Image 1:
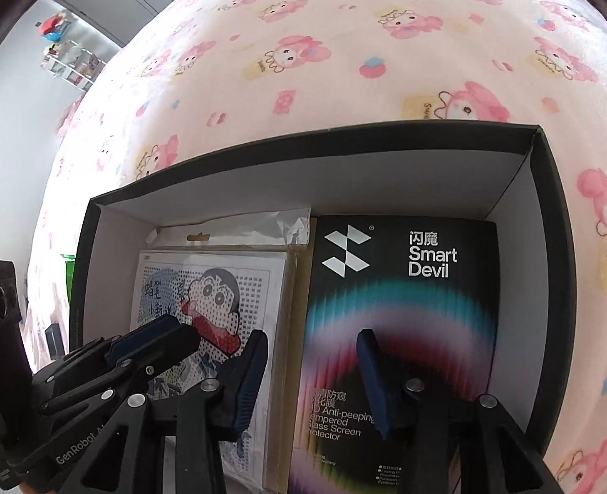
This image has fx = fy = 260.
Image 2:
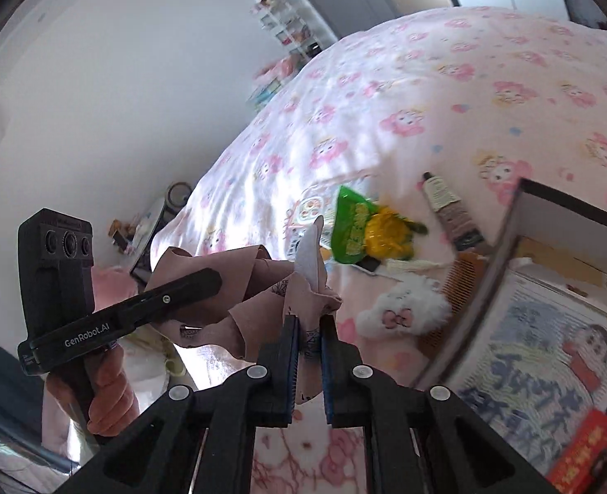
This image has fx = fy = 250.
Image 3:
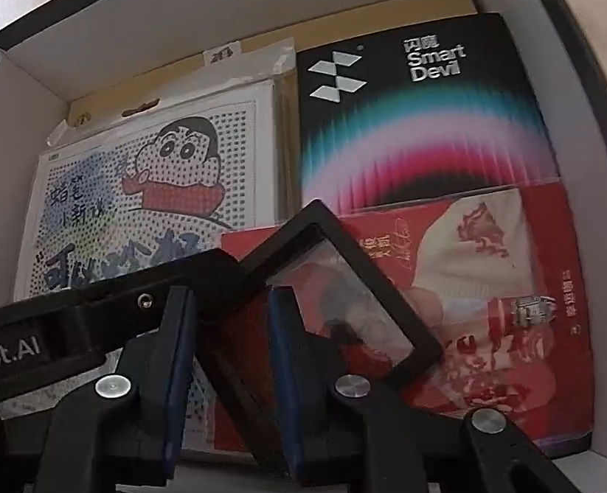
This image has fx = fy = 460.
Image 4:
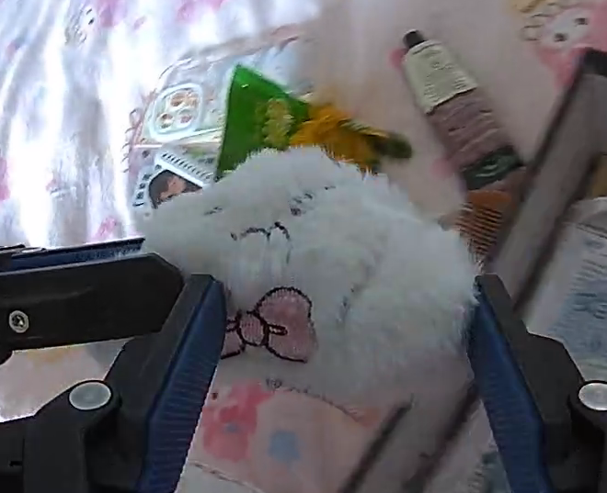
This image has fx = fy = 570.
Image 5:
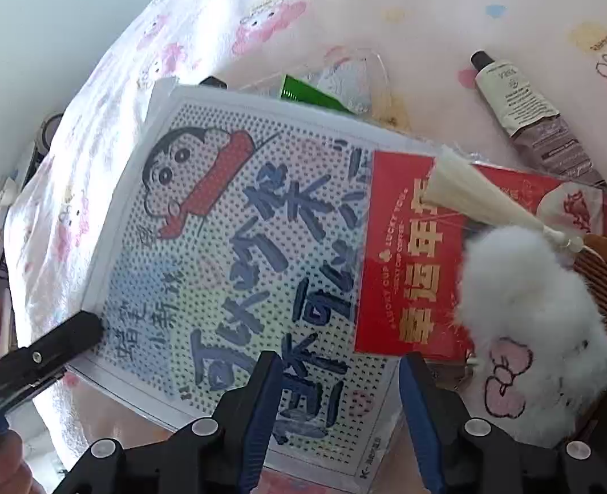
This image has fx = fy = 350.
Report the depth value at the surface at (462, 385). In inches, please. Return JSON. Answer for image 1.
{"result_in": 3.8}
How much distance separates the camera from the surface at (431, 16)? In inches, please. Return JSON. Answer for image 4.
{"result_in": 14.8}
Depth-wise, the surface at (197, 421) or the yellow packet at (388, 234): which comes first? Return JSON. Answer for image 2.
{"result": "surface at (197, 421)"}
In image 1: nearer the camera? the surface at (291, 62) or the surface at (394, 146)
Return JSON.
{"result": "surface at (394, 146)"}
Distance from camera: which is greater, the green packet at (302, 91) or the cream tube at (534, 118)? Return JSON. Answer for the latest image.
{"result": "green packet"}
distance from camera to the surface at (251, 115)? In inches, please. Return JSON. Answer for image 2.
{"result_in": 75.1}
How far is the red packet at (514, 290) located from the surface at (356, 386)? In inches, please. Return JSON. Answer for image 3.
{"result_in": 3.5}
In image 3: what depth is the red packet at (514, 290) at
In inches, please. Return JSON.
{"result_in": 5.8}
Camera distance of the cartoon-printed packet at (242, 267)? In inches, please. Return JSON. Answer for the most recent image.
{"result_in": 6.3}
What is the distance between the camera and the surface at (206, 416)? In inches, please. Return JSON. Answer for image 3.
{"result_in": 6.7}
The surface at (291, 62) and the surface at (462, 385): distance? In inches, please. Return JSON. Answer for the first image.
{"result_in": 12.6}
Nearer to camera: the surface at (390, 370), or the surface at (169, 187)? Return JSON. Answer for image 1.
{"result": "surface at (390, 370)"}
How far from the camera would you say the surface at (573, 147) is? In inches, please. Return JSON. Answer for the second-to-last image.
{"result_in": 9.5}
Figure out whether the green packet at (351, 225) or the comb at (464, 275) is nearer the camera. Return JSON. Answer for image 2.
{"result": "comb"}
